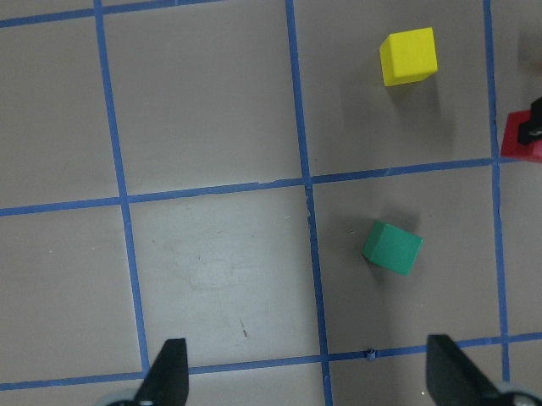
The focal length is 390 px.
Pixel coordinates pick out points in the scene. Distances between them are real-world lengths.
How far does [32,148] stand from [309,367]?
0.462 metres

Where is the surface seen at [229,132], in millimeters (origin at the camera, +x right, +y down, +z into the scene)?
(-55, -92, 501)

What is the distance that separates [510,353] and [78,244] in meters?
0.591

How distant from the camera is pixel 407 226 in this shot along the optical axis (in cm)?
51.0

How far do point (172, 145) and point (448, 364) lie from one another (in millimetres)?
439

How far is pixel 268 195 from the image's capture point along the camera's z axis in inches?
19.98

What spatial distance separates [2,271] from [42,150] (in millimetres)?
172

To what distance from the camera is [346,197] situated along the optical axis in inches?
19.96

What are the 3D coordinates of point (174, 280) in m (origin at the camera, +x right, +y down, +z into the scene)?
(-0.130, 0.100, 0.518)

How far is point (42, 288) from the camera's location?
521 millimetres

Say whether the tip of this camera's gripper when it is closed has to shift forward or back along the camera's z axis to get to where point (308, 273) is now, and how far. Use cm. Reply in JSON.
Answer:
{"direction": "forward", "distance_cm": 35.6}

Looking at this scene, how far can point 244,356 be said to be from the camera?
526 millimetres

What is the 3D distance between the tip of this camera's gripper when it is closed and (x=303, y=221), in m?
0.353

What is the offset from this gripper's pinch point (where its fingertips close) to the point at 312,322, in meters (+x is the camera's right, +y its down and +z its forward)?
(0.039, 0.100, 0.361)

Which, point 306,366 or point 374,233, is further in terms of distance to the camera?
point 306,366

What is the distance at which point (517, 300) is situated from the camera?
0.517 meters

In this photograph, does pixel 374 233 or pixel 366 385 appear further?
pixel 366 385

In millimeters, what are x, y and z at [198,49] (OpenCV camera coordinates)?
(-94, -195, 493)

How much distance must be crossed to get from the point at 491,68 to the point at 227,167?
1.164ft

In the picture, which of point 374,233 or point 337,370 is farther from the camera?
point 337,370

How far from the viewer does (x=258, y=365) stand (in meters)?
0.527

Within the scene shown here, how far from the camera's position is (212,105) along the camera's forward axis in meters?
0.498

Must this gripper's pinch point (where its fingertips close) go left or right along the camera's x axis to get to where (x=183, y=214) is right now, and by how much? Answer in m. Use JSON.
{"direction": "left", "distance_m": 0.129}

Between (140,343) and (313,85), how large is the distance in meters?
0.409

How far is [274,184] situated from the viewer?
0.506 metres
